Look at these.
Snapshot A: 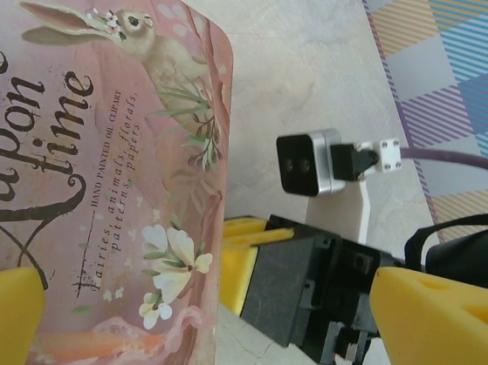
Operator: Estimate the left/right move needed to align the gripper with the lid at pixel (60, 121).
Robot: About 4.8 cm to the left.
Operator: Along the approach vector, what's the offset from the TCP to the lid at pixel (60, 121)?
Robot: 3.9 cm ahead.
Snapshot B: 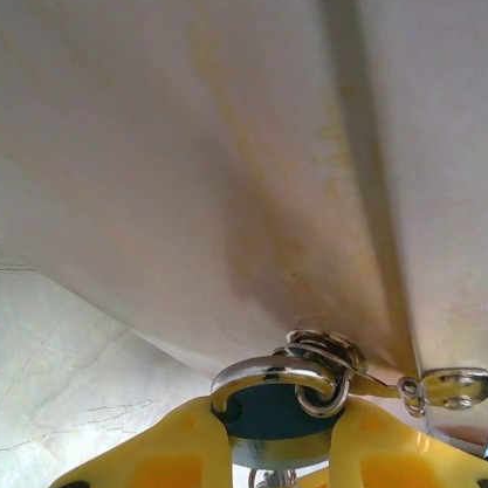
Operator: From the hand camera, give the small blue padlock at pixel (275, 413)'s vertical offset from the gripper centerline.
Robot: The small blue padlock at pixel (275, 413) is 1.0 cm up.
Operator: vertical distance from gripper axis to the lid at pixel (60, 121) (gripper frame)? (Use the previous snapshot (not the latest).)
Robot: Moving 3.4 cm up aligns it.
